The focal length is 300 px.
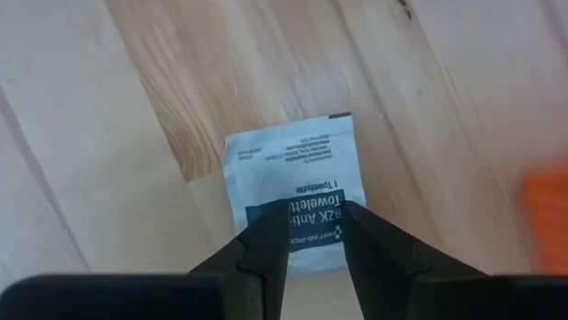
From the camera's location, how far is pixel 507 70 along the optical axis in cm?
10.1

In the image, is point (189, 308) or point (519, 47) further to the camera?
point (519, 47)

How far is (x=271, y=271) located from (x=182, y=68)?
65 mm

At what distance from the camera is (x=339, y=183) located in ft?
0.323

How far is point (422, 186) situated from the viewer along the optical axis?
0.100m

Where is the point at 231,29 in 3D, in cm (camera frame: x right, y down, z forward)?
(-1.6, -4.0, 9.3)

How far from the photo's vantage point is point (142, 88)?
0.299 ft

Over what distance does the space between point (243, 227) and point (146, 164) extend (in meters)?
0.036

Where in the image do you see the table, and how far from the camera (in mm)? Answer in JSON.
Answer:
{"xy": [130, 68], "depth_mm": 91}

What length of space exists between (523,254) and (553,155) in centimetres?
3.6

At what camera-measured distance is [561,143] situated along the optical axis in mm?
103

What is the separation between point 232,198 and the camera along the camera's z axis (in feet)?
0.314

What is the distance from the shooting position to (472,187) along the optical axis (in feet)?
0.332

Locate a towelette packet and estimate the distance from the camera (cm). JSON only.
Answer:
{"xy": [287, 169], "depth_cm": 9.7}

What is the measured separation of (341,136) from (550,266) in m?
0.088

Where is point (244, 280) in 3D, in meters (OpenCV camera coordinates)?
(-0.006, 0.018, 0.044)

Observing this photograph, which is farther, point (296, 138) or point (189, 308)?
point (296, 138)

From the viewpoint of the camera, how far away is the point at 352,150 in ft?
0.321
